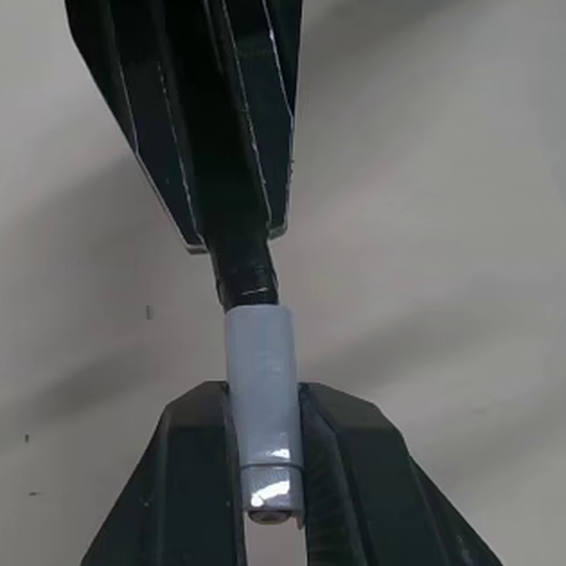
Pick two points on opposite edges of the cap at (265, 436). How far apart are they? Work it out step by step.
Real size ≈ 2.9 cm
Endpoints: (257, 304), (271, 521)
Apparent size = √((271 − 257)² + (521 − 304)²) = 217 px
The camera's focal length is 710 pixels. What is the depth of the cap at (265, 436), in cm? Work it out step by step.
Depth = focal length × real size ÷ apparent size = 710 × 2.9 ÷ 217 = 9.5 cm
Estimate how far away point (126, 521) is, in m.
0.071
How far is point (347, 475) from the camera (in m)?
0.073
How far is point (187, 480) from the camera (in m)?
0.073
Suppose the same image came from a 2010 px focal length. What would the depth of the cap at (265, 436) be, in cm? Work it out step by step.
Depth = focal length × real size ÷ apparent size = 2010 × 2.9 ÷ 217 = 26.9 cm
